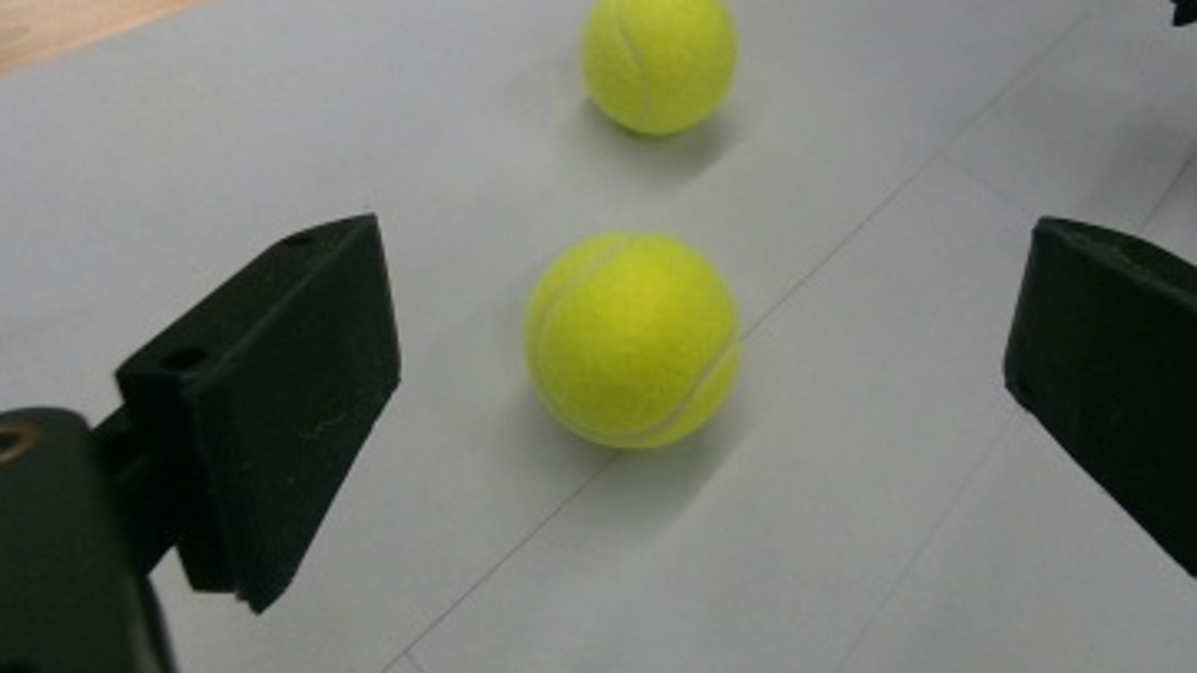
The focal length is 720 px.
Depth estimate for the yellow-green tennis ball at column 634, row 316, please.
19.5 cm.
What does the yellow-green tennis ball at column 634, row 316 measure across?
6.2 cm.
